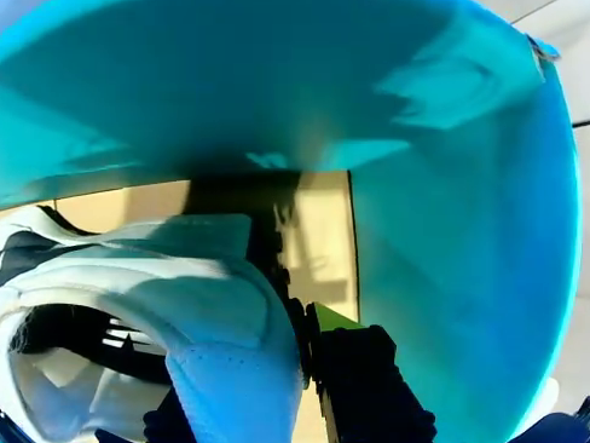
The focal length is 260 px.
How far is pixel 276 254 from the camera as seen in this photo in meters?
0.156

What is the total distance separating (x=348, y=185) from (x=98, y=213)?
0.552ft

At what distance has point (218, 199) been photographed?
14.8cm

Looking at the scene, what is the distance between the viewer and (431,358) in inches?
3.51

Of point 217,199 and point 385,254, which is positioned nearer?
point 385,254

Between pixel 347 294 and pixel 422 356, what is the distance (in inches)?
2.95

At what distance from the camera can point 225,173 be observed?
0.141 metres

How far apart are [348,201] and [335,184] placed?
0.014 metres

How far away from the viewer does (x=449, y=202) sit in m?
0.076

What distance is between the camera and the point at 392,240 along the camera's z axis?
0.119 meters

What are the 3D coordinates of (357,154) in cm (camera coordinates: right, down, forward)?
(3.1, -3.3, 12.2)

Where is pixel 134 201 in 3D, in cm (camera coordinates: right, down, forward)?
(-10.1, -1.1, 13.8)

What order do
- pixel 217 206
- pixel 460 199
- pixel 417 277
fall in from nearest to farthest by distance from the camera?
pixel 460 199 < pixel 417 277 < pixel 217 206

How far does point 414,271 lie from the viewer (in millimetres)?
103

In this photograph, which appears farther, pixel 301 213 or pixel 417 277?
pixel 301 213

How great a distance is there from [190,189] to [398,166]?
11.6cm

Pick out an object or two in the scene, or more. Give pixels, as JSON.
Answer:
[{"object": "white shoe", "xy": [149, 308]}, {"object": "teal wall", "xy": [269, 65]}]

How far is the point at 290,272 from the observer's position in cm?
15.8
